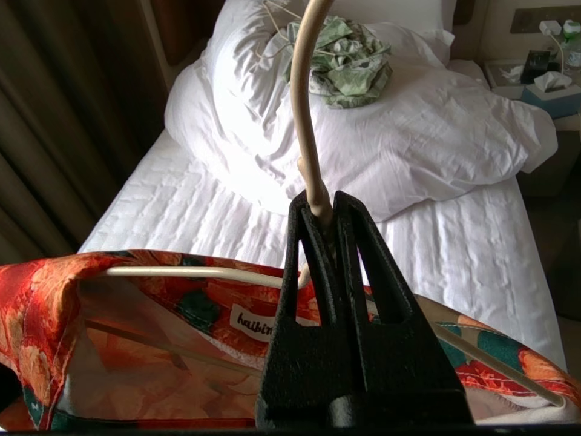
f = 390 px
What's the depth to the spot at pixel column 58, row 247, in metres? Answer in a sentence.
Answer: The camera is separated from the spot at pixel column 58, row 247 by 1.668 metres.
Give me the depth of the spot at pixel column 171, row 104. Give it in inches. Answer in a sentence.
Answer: The camera is separated from the spot at pixel column 171, row 104 by 51.4 inches.
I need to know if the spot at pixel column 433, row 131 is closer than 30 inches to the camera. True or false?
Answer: False.
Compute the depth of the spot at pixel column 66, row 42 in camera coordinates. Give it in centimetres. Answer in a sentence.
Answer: Relative to the camera, the spot at pixel column 66, row 42 sits at a depth of 167.2 centimetres.
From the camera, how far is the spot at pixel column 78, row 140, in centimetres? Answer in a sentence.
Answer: The camera is separated from the spot at pixel column 78, row 140 by 175.7 centimetres.
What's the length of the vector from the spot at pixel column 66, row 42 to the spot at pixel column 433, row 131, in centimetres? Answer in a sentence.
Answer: Going straight from the spot at pixel column 66, row 42 to the spot at pixel column 433, row 131 covers 159.5 centimetres.
